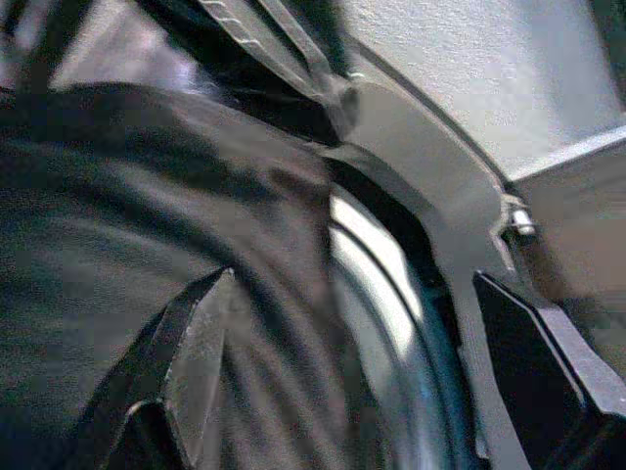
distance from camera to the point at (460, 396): 0.395 meters
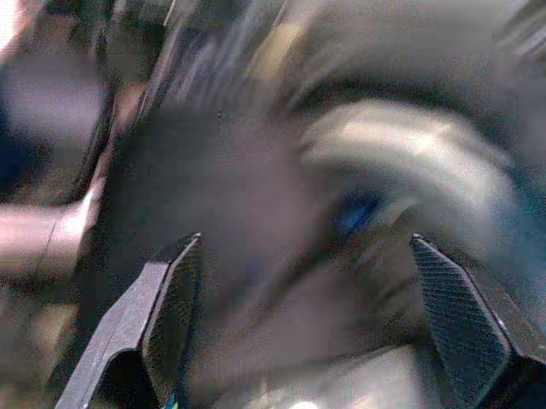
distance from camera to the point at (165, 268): 0.085 meters
